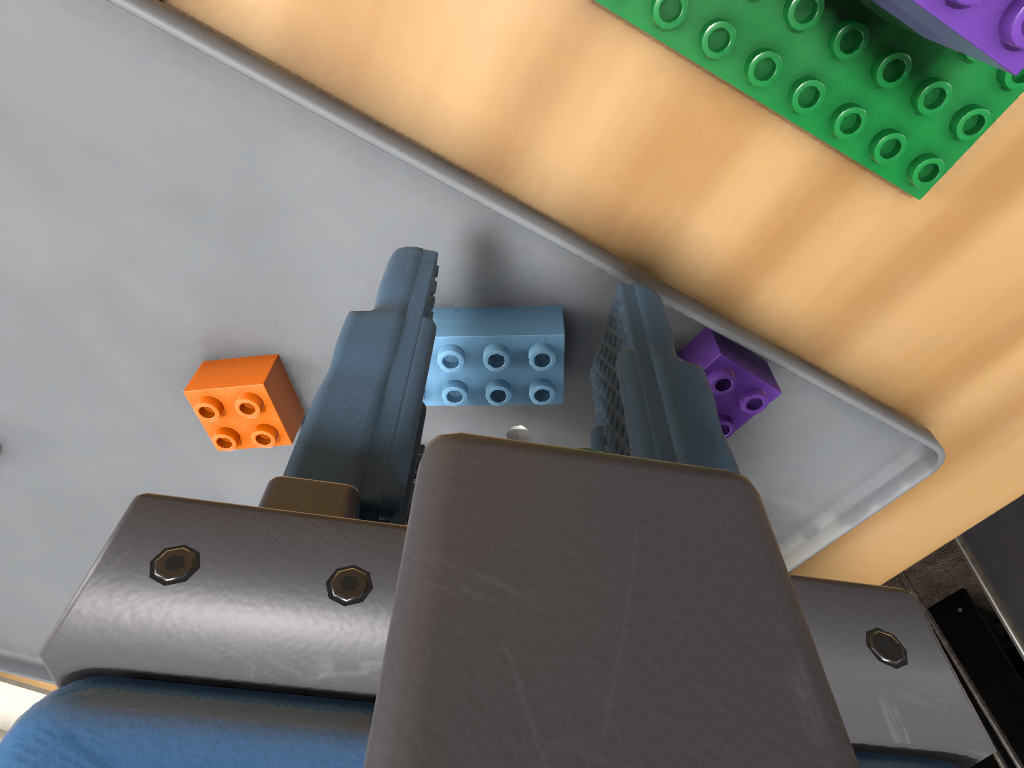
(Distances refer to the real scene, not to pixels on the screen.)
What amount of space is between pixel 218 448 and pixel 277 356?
0.143 ft

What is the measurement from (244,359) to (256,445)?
35 mm

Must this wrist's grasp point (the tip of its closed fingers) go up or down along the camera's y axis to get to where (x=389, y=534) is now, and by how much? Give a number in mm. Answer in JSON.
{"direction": "down", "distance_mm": 34}

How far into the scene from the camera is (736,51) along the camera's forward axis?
0.178 metres

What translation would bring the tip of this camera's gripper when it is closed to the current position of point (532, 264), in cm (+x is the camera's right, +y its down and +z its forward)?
(0.5, -2.5, 6.6)

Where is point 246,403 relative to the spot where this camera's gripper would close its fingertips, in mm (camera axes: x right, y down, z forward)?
(-102, 24, 83)

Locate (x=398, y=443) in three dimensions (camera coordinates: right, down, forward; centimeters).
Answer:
(-1.8, 0.9, 9.8)

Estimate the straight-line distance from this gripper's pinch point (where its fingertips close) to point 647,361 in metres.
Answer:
0.042

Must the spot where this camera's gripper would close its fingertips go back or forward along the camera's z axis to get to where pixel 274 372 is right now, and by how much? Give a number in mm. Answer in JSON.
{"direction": "forward", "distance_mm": 88}

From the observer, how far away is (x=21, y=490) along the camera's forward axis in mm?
304

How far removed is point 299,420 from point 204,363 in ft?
0.140

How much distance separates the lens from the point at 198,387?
0.239m

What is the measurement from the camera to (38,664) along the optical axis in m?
0.403

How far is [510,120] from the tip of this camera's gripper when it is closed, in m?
0.076

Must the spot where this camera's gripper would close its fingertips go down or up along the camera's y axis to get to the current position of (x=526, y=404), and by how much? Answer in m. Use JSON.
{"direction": "down", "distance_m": 0.025}

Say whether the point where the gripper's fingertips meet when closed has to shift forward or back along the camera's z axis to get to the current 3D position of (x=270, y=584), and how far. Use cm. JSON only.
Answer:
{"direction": "back", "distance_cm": 9.2}

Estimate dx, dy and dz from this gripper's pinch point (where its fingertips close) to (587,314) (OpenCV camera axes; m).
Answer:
(0.026, -0.009, 0.079)

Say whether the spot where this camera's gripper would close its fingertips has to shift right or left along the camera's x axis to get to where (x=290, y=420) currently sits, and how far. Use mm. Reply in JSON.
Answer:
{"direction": "left", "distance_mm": 91}

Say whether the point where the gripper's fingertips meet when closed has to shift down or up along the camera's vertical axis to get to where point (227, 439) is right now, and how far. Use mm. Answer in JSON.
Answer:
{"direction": "down", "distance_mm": 39}

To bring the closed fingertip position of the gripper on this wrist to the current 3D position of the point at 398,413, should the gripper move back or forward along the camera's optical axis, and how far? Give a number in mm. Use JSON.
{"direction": "back", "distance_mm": 54}
